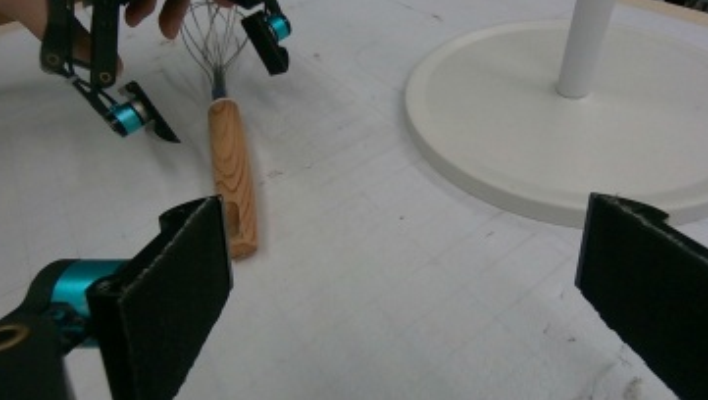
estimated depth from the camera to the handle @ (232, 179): 228 mm
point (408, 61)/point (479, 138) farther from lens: point (408, 61)
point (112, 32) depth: 217 mm
